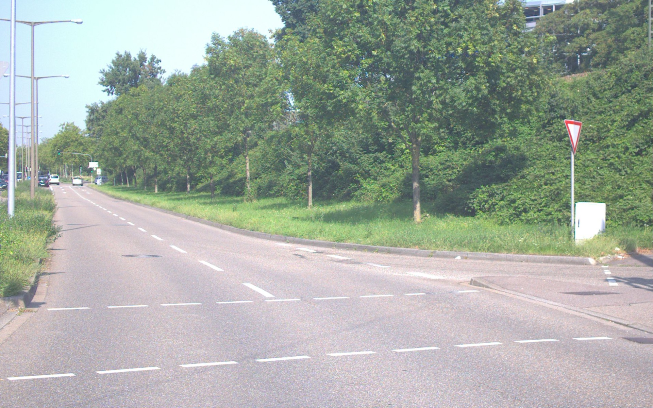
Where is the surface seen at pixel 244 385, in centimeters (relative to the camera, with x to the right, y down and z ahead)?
(-61, 142, 897)

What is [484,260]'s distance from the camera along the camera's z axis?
25.0m

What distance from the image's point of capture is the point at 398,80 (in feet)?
105

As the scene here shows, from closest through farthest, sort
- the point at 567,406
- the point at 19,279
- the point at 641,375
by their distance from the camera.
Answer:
the point at 567,406 < the point at 641,375 < the point at 19,279

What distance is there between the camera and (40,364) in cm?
997

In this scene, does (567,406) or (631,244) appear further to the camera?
(631,244)

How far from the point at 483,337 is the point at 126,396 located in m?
4.61

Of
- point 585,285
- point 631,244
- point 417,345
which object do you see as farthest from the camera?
point 631,244

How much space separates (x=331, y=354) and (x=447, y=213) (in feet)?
84.5

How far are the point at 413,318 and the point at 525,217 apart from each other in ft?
61.0

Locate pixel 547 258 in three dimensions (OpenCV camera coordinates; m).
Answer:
(4.73, 1.23, 24.71)

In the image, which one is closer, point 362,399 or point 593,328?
point 362,399

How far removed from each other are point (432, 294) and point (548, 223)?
11.3 metres

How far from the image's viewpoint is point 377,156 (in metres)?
50.2

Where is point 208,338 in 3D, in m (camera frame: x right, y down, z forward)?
(-1.17, 1.39, 11.76)

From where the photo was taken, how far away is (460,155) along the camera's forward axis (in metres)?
43.3

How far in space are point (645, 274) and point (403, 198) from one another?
23.6 m

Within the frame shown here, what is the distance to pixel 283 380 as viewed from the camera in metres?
9.10

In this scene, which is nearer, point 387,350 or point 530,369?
point 530,369

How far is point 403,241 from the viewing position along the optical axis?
27992 millimetres

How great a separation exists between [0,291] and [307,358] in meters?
5.07

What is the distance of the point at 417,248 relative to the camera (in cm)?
2729

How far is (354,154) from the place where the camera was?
5466 cm
